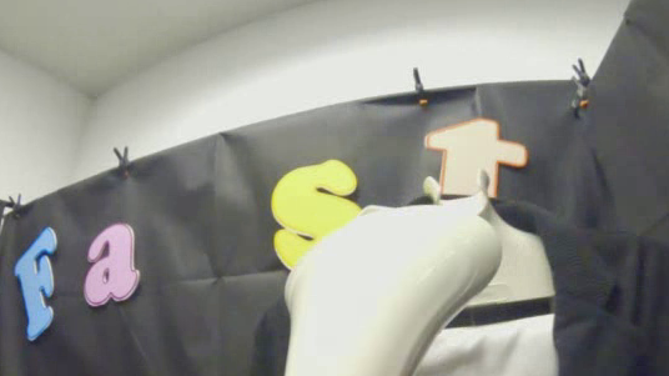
**Identify the one closer to the camera: the spot at pixel 347,23 or the spot at pixel 496,166.**
The spot at pixel 496,166.

**Distance of the spot at pixel 236,321 from the lens, in millimetres? No need to be exact.**
713 mm.

**Estimate depth: the spot at pixel 86,44. (Unit: millimetres) No need to be exact.**
1581 mm.

**In three-dimensional space, how far apart are the spot at pixel 236,321 and the spot at pixel 86,44, in millimetres? No need to be exact.**
1779 mm.

**Which of these is closer to the viewer: the spot at pixel 33,123 or the spot at pixel 502,70?**
The spot at pixel 502,70.

